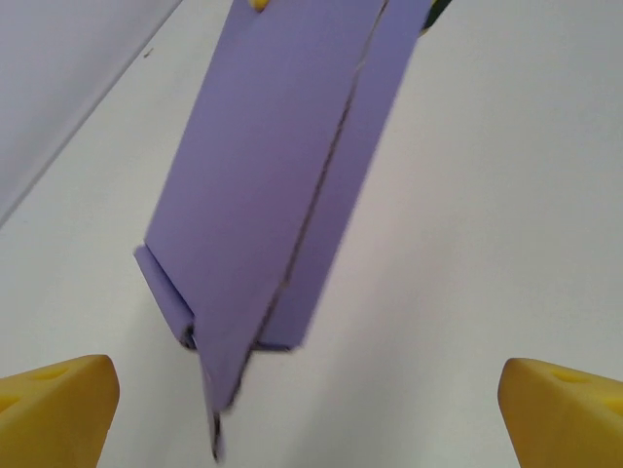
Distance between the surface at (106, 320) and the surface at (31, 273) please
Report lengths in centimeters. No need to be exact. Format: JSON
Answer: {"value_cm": 12}
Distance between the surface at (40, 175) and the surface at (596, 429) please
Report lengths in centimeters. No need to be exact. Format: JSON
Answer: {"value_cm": 54}
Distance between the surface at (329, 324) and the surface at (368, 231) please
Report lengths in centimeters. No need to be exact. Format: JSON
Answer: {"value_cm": 7}
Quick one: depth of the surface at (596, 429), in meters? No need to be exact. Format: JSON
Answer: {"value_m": 0.06}
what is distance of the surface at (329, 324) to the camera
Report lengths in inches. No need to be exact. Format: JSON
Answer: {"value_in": 10}
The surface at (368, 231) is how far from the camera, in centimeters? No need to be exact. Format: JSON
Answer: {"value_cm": 27}
